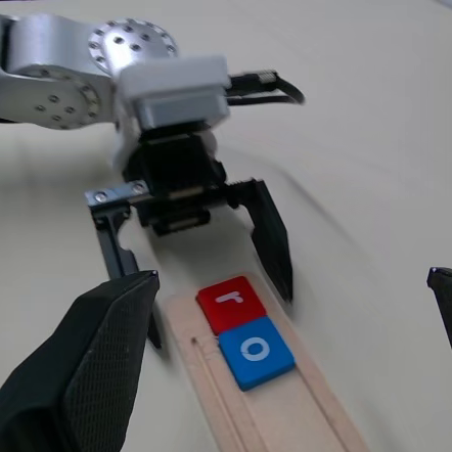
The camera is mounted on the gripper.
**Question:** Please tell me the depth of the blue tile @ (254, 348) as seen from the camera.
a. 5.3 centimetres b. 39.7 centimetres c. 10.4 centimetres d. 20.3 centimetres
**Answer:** d

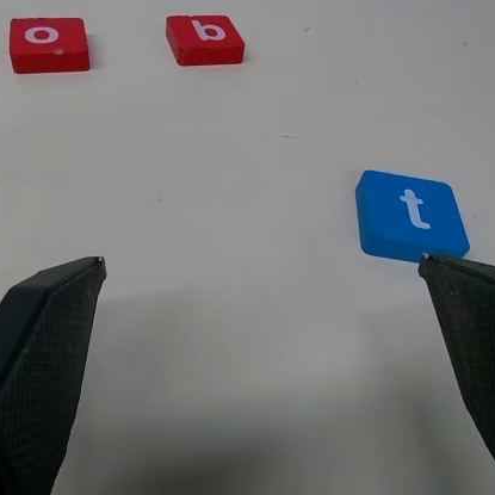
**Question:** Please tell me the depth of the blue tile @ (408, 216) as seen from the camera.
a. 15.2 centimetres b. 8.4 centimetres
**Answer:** a

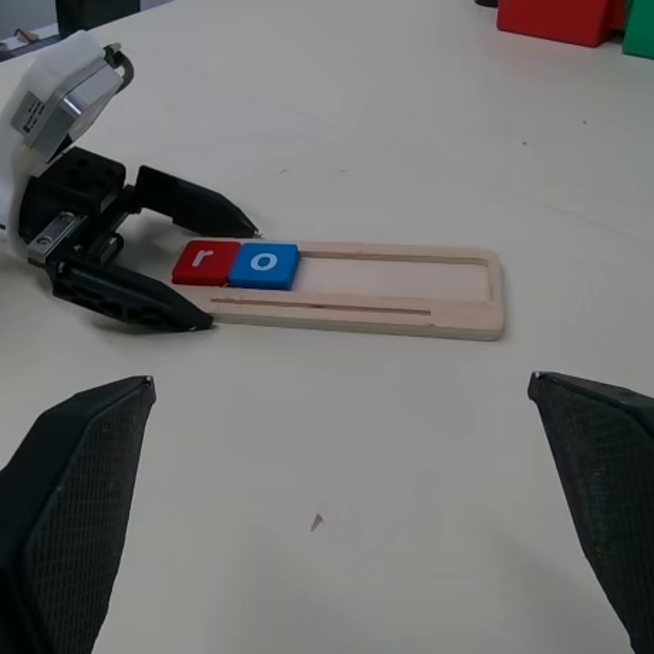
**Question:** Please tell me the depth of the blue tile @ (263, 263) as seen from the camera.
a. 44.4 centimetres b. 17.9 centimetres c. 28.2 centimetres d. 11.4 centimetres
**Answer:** c

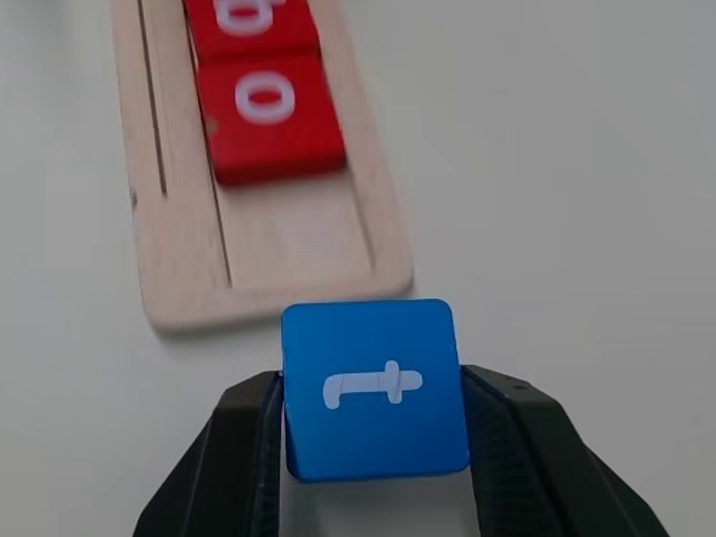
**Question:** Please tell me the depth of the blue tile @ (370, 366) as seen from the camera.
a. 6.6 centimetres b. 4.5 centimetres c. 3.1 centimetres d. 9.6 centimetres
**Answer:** d

